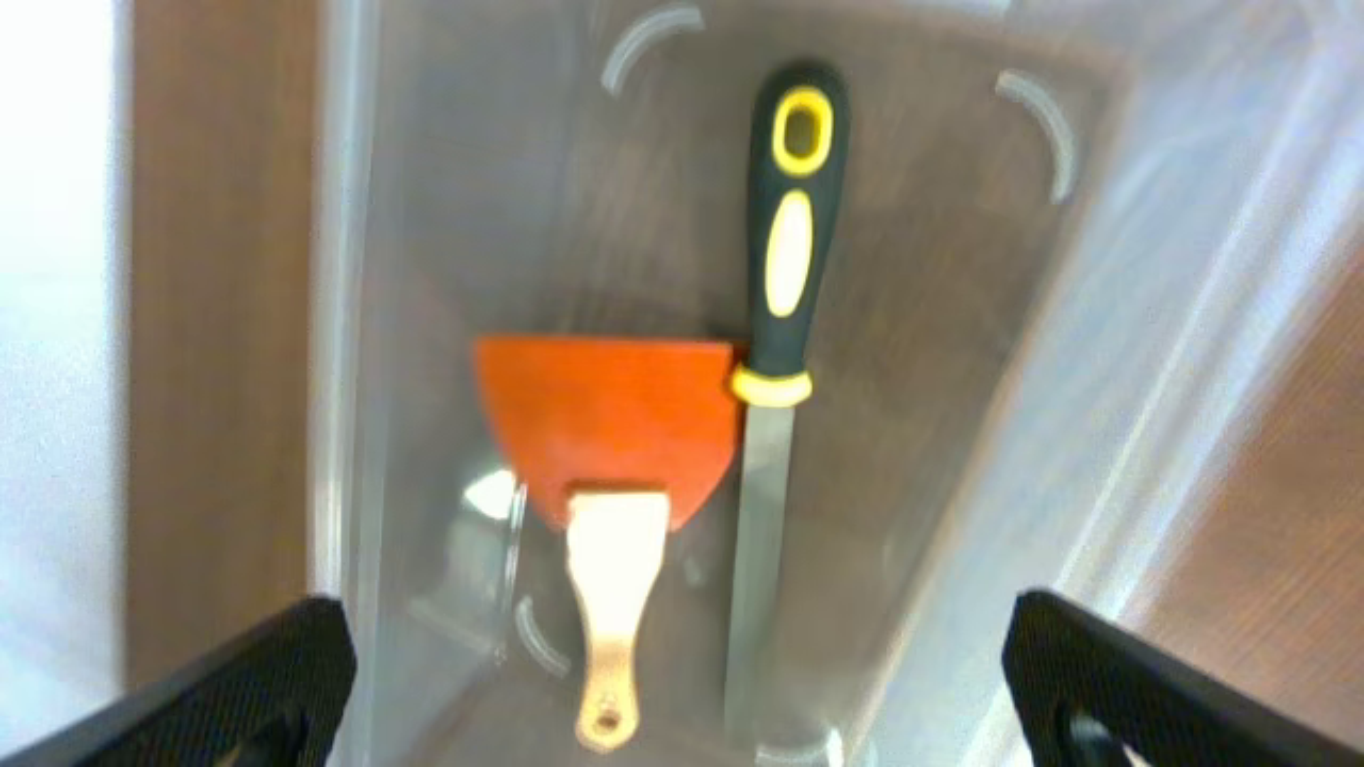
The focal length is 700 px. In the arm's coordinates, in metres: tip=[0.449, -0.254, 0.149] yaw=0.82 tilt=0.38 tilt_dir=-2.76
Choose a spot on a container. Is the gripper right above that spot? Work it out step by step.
Container: pixel (1096, 233)
Spot straight below the gripper: (840, 361)
Gap right in the picture ≈ 0.071 m
Gap up in the picture ≈ 0.046 m
Picture right, in the arm's axes = (cos(yaw), sin(yaw)) = (cos(0.82), sin(0.82)) = (0.682, 0.731)
Picture up, in the arm's axes = (-sin(yaw), cos(yaw)) = (-0.731, 0.682)
Move = gap right × picture right + gap up × picture up = 0.071 × (0.682, 0.731) + 0.046 × (-0.731, 0.682) = (0.015, 0.083) m
New position = tip + move = (0.449, -0.254) + (0.015, 0.083) = (0.464, -0.171) m
Length of the move = √(0.015² + 0.083²) = 0.084 m
Lined up (within 0.02 m)? 0.084 ≥ 0.02, so no
